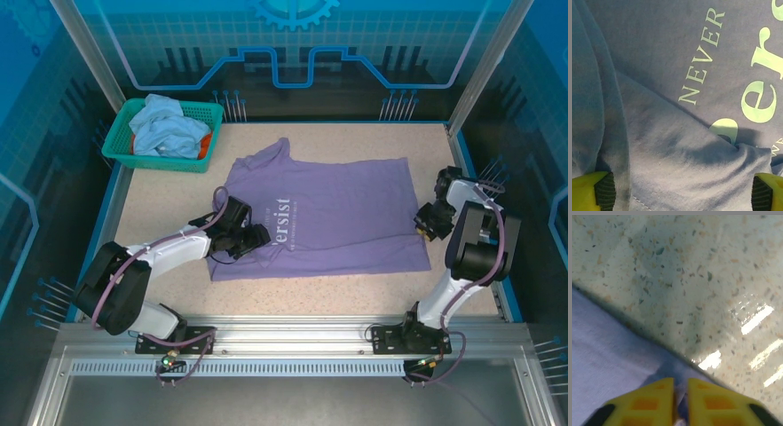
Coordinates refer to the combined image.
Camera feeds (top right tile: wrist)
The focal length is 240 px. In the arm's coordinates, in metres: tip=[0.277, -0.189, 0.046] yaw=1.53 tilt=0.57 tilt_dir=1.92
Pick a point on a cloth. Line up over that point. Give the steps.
Cloth: at (684, 159)
Spot straight below the gripper: (655, 156)
Gap right in the picture ≈ 0.015 m
Gap up in the picture ≈ -0.004 m
Picture right, in the arm's axes = (cos(yaw), sin(yaw)) = (cos(1.53), sin(1.53)) = (0.041, 0.999)
Picture up, in the arm's axes = (-sin(yaw), cos(yaw)) = (-0.999, 0.041)
Move = gap right × picture right + gap up × picture up = 0.015 × (0.041, 0.999) + (-0.004) × (-0.999, 0.041) = (0.005, 0.015) m
Goal = tip + move = (0.277, -0.189) + (0.005, 0.015) = (0.282, -0.174) m
Distance to move = √(0.005² + 0.015²) = 0.016 m
Lined up before moving (within 0.02 m)? 0.016 < 0.02, so yes
